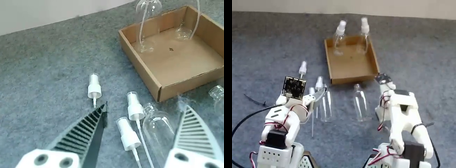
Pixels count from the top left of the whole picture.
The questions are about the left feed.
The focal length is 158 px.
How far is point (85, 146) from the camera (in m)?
0.091
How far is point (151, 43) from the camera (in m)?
0.324
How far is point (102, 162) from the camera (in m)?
0.211
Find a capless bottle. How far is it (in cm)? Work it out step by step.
Location: (157, 126)
Edge pixels: (146, 138), (173, 129)
Size in the image = √((173 - 146)² + (138 - 129)²) = 28 px
Actual size ≈ 3.8 cm
Depth = focal length × actual size / size in the image = 158 × 3.8 / 28 = 21.4 cm
